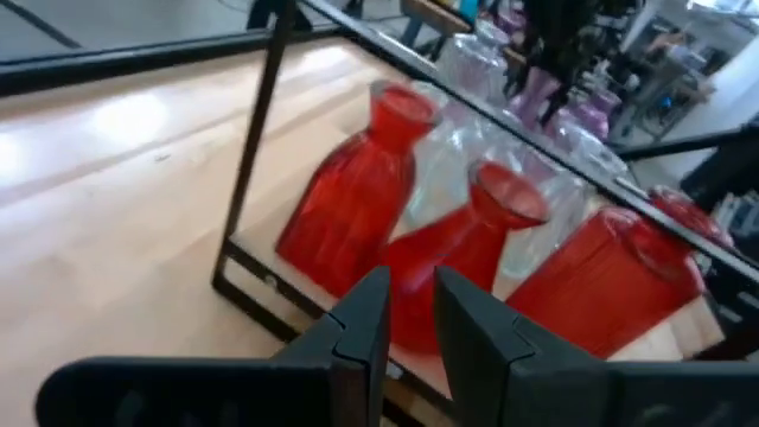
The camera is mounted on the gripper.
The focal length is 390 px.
Q1. How far forward along the tool axis does the red vase seen at <346, 214> sit relative to the gripper's fingertips in mm? Answer in JSON.
A1. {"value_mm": 90}

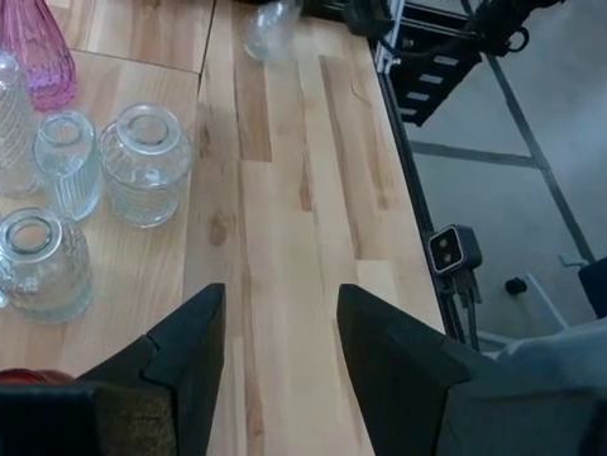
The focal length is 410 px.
Q2. How far forward along the tool axis does the pink vase sit relative to the gripper's fingertips in mm? Answer in JSON.
A2. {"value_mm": 290}

